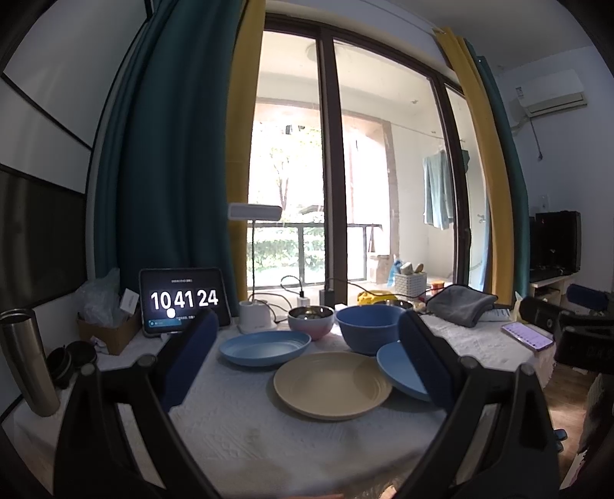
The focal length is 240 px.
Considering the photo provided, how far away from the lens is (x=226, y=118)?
23.37 inches

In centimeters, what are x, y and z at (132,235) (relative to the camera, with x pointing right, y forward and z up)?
(-49.5, 54.1, 3.6)

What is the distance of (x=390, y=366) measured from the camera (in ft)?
1.12

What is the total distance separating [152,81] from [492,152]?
5.302 ft

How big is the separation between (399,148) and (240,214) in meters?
1.80

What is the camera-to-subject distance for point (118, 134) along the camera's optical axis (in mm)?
463

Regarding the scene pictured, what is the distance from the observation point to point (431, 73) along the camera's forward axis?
1114mm

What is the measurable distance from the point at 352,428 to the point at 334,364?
0.17 metres

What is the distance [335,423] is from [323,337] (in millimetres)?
314

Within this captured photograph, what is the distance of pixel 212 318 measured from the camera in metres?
0.10

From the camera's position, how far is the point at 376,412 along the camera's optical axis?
27.0 cm

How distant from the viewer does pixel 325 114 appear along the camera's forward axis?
864 mm

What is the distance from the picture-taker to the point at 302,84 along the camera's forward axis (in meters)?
1.07

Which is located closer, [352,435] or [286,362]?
[352,435]

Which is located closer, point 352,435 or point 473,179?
point 352,435

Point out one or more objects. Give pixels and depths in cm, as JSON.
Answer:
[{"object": "cream plate", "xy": [332, 384], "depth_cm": 35.5}]

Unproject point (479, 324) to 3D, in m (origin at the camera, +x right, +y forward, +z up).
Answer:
(0.484, 0.496, -0.213)

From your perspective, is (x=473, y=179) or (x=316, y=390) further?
(x=473, y=179)
